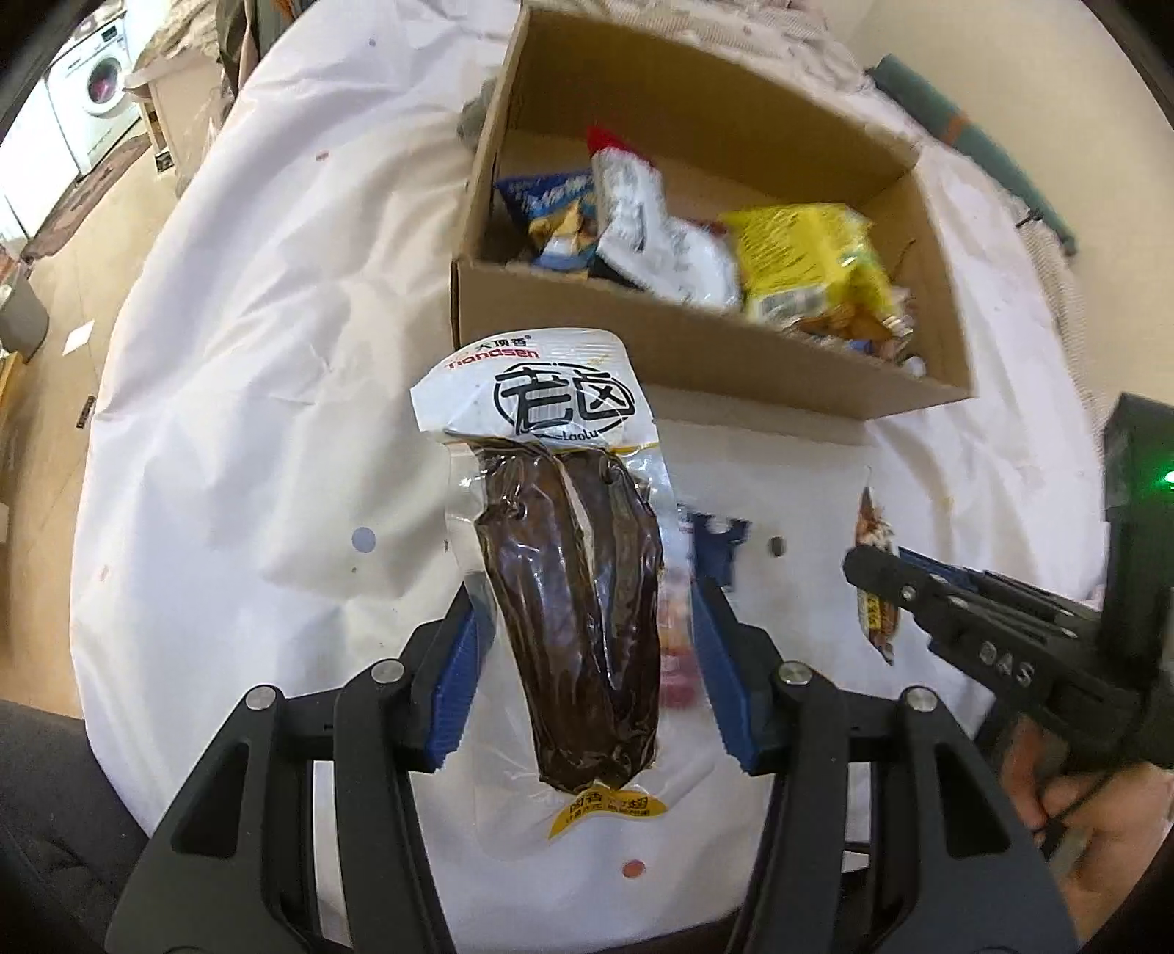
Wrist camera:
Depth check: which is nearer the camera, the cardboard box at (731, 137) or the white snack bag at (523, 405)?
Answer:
The white snack bag is nearer.
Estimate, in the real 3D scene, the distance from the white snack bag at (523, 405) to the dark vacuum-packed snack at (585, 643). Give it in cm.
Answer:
Best guess: 6 cm.
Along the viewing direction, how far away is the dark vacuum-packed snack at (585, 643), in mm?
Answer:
91 mm or so.
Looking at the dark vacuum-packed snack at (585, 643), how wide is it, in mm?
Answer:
It measures about 35 mm.
